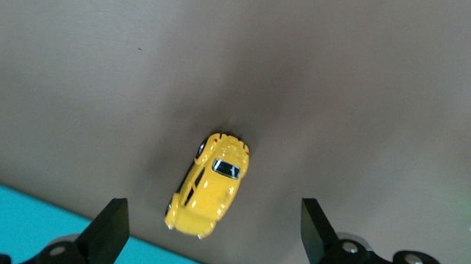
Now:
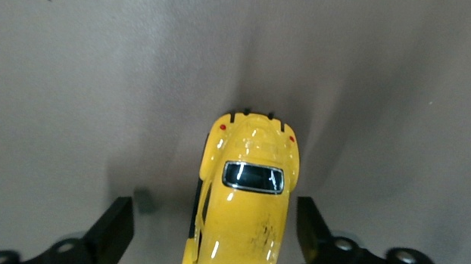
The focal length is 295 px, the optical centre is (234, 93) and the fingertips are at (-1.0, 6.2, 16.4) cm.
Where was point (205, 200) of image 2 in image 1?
[199, 175]
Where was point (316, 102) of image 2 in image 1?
[262, 136]
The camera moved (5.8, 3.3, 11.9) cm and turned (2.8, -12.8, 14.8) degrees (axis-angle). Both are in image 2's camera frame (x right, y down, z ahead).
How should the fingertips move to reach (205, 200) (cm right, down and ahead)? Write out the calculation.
Same point in image 1: (199, 175)
Lens distortion: small
Corrected for the turn = (199, 175) rotated by (-2.8, 12.8, -14.8) degrees = (289, 189)
Parallax in x = 289 − 205 = 84 px
Pixels from centre = 289 − 234 = 55 px
Depth = (focal length × move right − pixels from centre × move ahead) / parallax = (295 × 5.8 − 55 × 11.9) / 84 = (1711 − 654.5) / 84 = 1056.5 / 84 = 12.6 cm
Right of the camera = (x − centre x) × depth / focal length = (205 − 234) × 12.6 / 295 = -1.2 cm
Down from the camera = (y − centre y) × depth / focal length = (200 − 93) × 12.6 / 295 = 4.6 cm
Offset = (right, down, depth) − fingertips = (-1.2, 4.6, 12.6) − (-1.0, 6.2, 16.4) = (-0.2, -1.6, -3.8) cm
Between the fingers? no
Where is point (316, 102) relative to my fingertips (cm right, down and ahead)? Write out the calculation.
Same point in image 1: (262, 136)
Lens distortion: small
Corrected for the turn = (262, 136) rotated by (-2.8, 12.8, -14.8) degrees = (344, 135)
Parallax in y = 135 − 102 = 33 px
Pixels from centre = 135 − 93 = 42 px
Depth = (focal length × move down − pixels from centre × move ahead) / parallax = (295 × 3.3 − 42 × 11.9) / 33 = (973.5 − 499.8) / 33 = 473.7 / 33 = 14.4 cm
Right of the camera = (x − centre x) × depth / focal length = (316 − 234) × 14.4 / 295 = 4.0 cm
Down from the camera = (y − centre y) × depth / focal length = (102 − 93) × 14.4 / 295 = 0.4 cm
Offset = (right, down, depth) − fingertips = (4.0, 0.4, 14.4) − (-1.0, 6.2, 16.4) = (5.0, -5.8, -2.0) cm
Between the fingers? no
